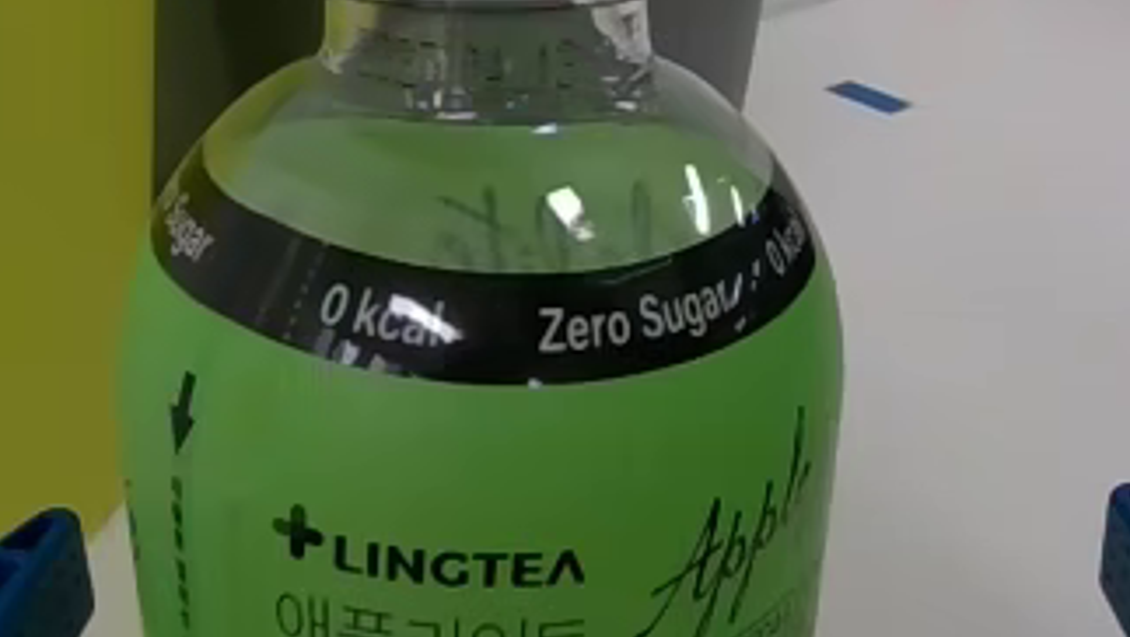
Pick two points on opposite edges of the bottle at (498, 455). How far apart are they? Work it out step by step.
Actual size ≈ 5.5 cm
Opposite edges: (127, 455), (830, 455)
Size in the image = 830 − 127 = 703 px
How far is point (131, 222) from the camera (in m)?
0.31
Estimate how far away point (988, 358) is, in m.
0.42
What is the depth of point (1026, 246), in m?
0.49
